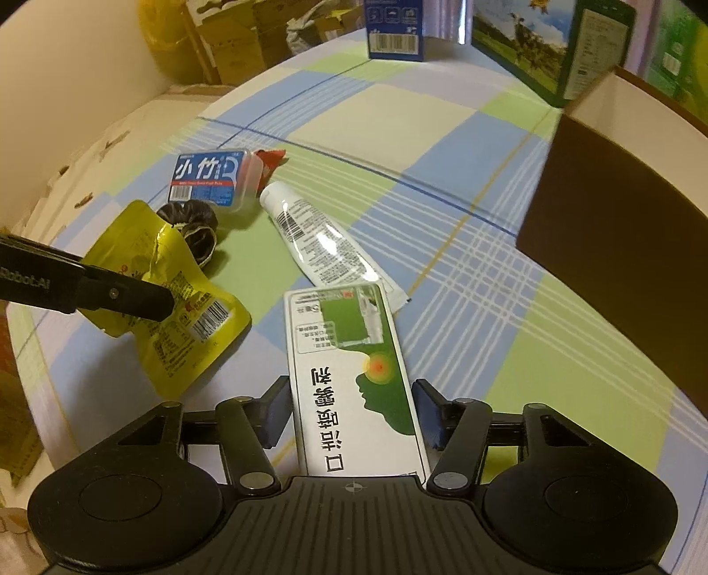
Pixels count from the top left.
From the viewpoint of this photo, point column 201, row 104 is 40.0 in away.
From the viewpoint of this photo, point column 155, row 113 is 42.5 in away.
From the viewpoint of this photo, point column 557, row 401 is 6.8 in away.
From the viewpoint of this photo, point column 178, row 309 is 7.1 in away.
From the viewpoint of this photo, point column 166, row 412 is 3.1 in away.
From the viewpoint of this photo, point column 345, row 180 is 11.1 in away.
